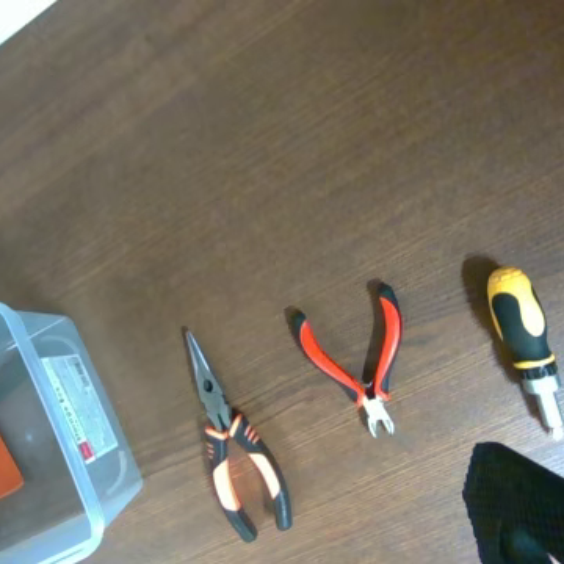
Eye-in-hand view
> Suppose the handle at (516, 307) is slid to the right in the camera's view while the gripper stays still. Relative to the gripper, is the handle moving toward it or away from it?
A) away from it
B) toward it
A
> One statement says the handle is right of the image centre; another says it is left. Which should be rejected, the first or the second?
A) the second
B) the first
A
